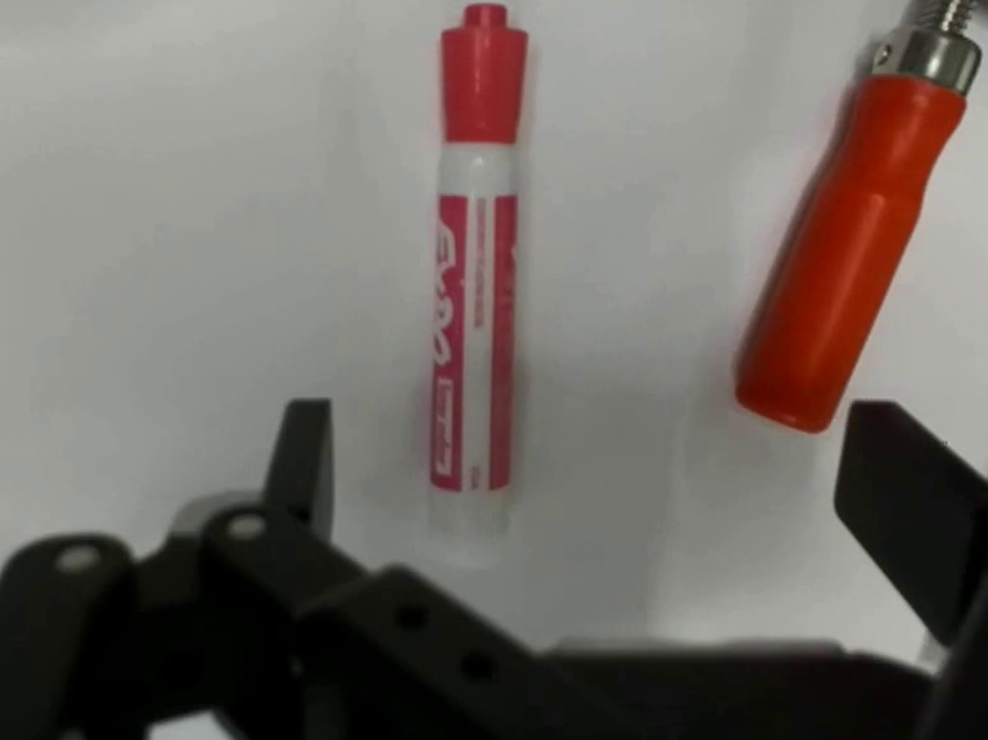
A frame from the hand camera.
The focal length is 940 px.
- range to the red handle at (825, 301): 21.4 cm
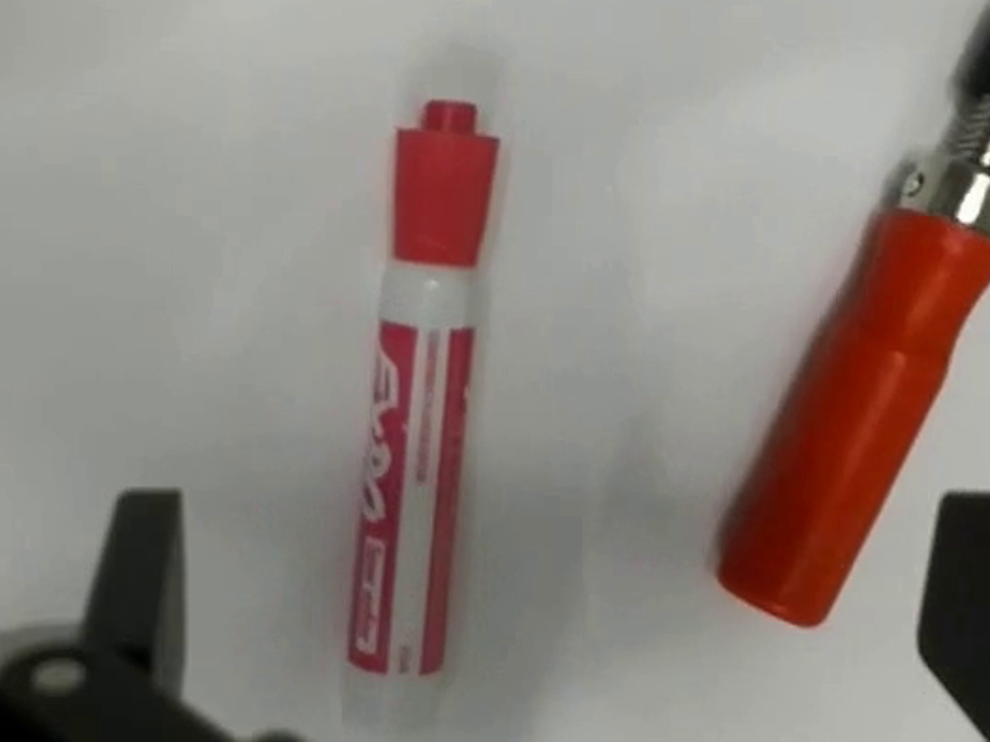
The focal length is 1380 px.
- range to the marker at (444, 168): 24.3 cm
